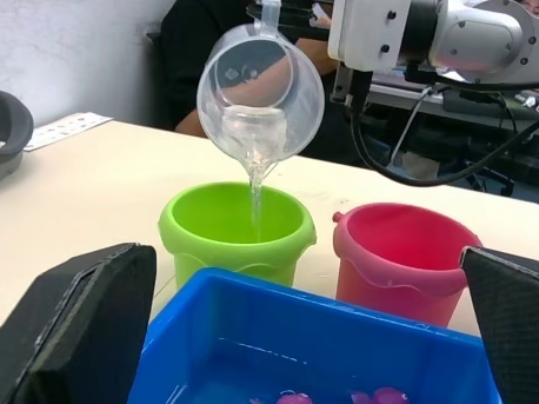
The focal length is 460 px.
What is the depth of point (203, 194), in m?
0.386
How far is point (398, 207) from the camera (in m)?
0.374
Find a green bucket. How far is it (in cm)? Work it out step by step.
Position in the image: (272, 251)
Endpoints: (161, 236), (314, 233)
Size in pixels = sqrt((314 - 161)**2 + (236 - 233)**2) = 153 px
Actual size ~ 11.0 cm
Depth = focal length * actual size / size in pixels = 460 * 11.0 / 153 = 33.1 cm
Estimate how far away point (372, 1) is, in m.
0.299
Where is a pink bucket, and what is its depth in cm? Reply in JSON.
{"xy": [398, 251], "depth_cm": 40.3}
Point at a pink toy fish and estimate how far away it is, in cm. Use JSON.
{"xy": [387, 399], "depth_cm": 28.9}
